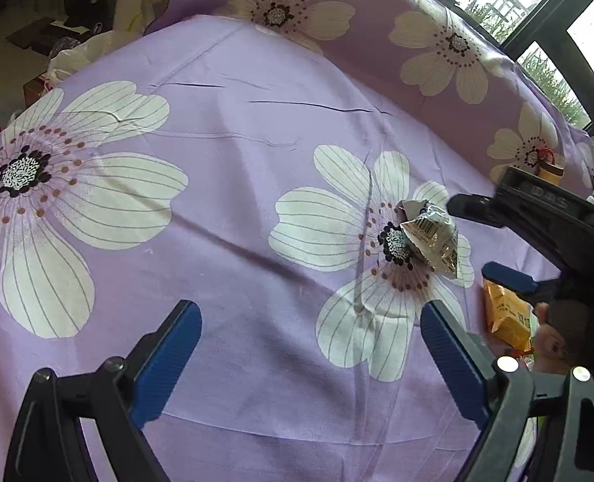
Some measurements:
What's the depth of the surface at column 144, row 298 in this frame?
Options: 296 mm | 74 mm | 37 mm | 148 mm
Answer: 148 mm
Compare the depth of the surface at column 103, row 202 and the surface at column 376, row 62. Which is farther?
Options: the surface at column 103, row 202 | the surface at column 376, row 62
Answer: the surface at column 376, row 62
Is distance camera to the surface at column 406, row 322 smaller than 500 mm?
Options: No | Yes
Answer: Yes
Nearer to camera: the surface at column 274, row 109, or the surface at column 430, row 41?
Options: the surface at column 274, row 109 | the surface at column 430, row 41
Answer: the surface at column 274, row 109
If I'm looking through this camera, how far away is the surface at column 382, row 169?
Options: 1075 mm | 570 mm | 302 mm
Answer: 302 mm
